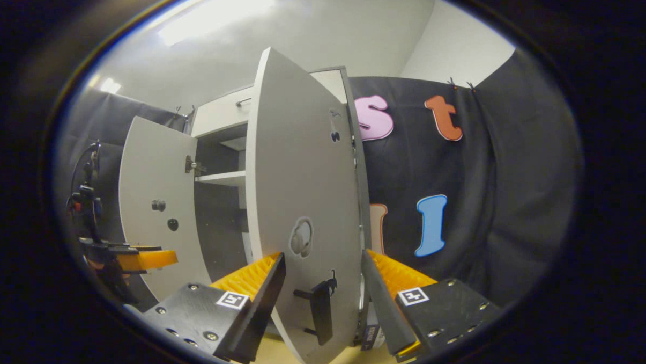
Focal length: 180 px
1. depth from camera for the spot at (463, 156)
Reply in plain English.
Approximately 56.5 centimetres.
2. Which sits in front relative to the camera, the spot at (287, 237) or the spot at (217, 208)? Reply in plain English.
The spot at (287, 237) is nearer.
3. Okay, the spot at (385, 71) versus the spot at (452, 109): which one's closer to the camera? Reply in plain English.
The spot at (452, 109) is closer.
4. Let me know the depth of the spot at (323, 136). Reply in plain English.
About 24.2 centimetres.
